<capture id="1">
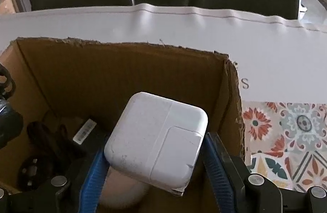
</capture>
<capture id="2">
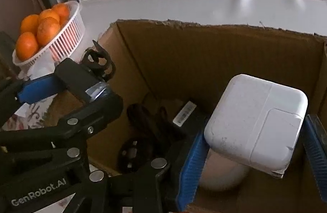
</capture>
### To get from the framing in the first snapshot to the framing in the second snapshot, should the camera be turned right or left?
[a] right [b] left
b

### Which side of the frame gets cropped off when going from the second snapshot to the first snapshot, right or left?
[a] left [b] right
a

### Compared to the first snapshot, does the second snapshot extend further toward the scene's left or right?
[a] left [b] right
a

